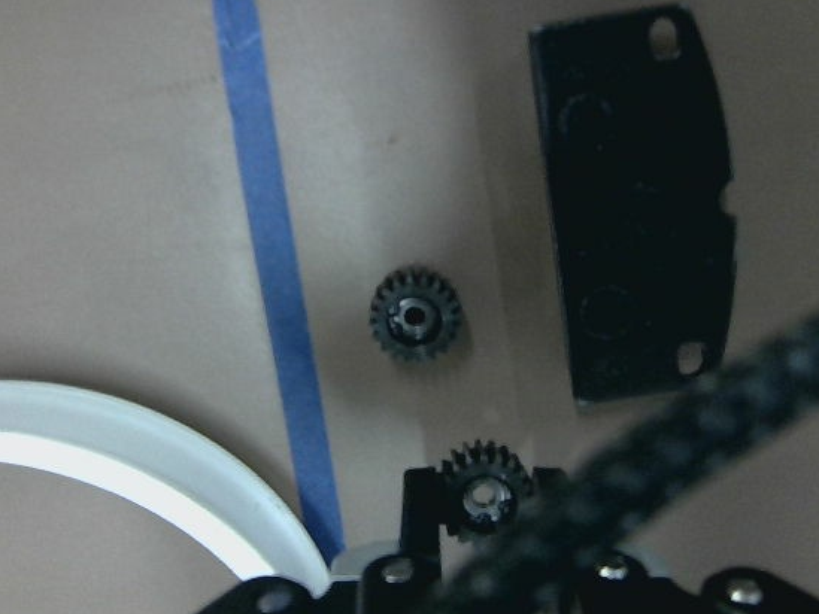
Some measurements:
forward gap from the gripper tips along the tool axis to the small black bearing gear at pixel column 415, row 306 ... 0.008 m
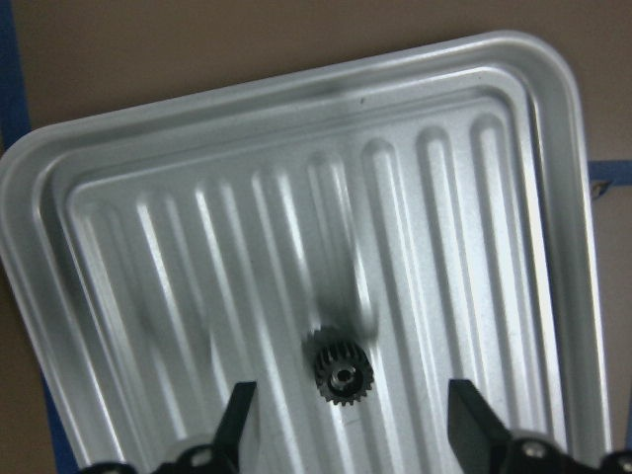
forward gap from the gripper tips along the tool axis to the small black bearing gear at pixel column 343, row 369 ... 0.014 m
